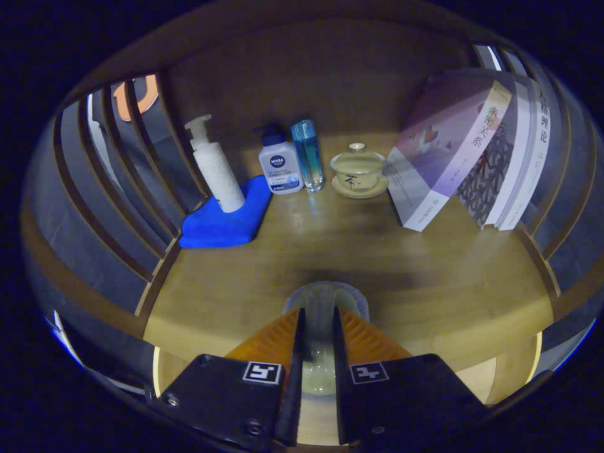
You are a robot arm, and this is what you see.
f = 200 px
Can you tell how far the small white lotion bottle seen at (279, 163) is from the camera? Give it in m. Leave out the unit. 0.290
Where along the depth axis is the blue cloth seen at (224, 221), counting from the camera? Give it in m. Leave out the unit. 0.276
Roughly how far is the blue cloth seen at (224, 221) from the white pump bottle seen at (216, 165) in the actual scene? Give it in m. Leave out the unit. 0.092
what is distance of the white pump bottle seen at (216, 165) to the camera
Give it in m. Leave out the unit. 0.260
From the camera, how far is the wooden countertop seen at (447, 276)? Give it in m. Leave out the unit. 0.163
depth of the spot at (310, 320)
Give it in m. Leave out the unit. 0.129
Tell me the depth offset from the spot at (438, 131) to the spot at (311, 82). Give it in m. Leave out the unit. 0.049
